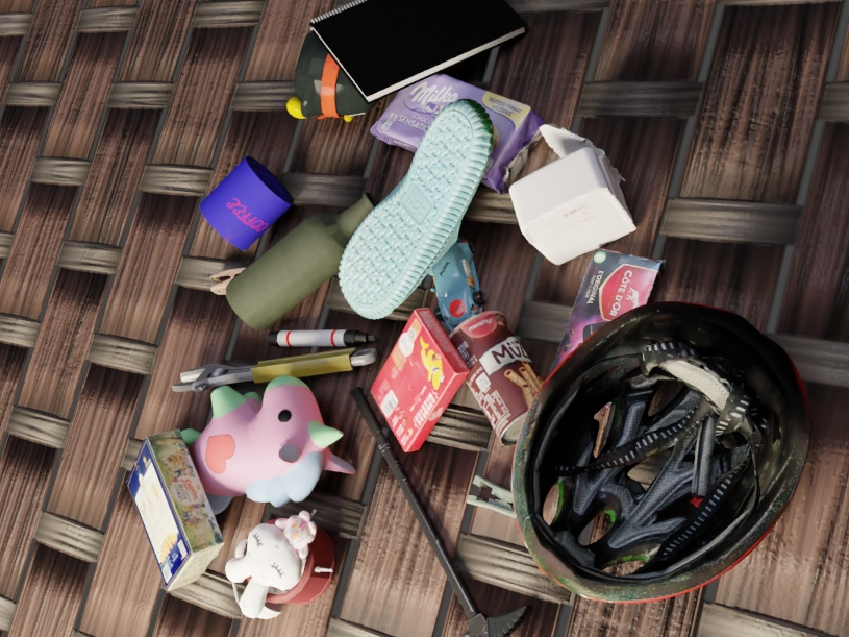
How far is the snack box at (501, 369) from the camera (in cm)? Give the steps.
Edge pixels: (457, 326), (518, 439)
Real span parallel to the image plane ≈ 12.8 cm
Span in pixels = √((518 - 457)² + (439 - 326)²) = 128 px
Focal length ≈ 960 px
Depth = focal length · real span / span in pixels = 960 · 12.8 / 128 = 96.0 cm
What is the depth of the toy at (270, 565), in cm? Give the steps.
Edge pixels: (305, 510), (242, 615)
Real span parallel to the image plane ≈ 12.9 cm
Span in pixels = √((305 - 242)² + (615 - 510)²) = 122 px
Depth = focal length · real span / span in pixels = 960 · 12.9 / 122 = 101.5 cm
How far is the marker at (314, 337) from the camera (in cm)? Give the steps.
Edge pixels: (268, 338), (374, 338)
Real span parallel to the image plane ≈ 12.4 cm
Span in pixels = 374 - 268 = 106 px
Depth = focal length · real span / span in pixels = 960 · 12.4 / 106 = 112.3 cm
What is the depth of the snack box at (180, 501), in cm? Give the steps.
Edge pixels: (147, 437), (198, 577)
Real span parallel to the image plane ≈ 16.9 cm
Span in pixels = √((198 - 147)² + (577 - 437)²) = 149 px
Depth = focal length · real span / span in pixels = 960 · 16.9 / 149 = 108.9 cm
